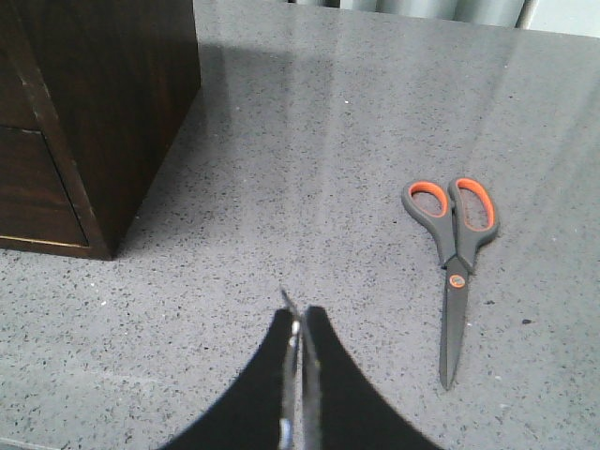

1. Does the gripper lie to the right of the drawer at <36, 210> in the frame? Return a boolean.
True
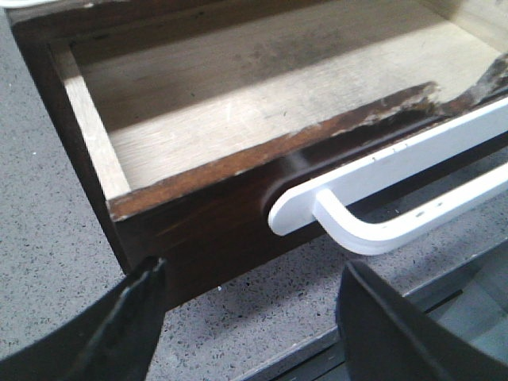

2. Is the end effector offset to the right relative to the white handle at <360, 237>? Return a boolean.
False
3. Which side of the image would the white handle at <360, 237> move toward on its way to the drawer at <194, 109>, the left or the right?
Left
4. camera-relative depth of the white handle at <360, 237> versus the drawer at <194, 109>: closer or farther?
Closer
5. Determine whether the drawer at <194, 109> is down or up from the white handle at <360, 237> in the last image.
Up
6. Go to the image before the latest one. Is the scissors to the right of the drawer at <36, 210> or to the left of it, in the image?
Right
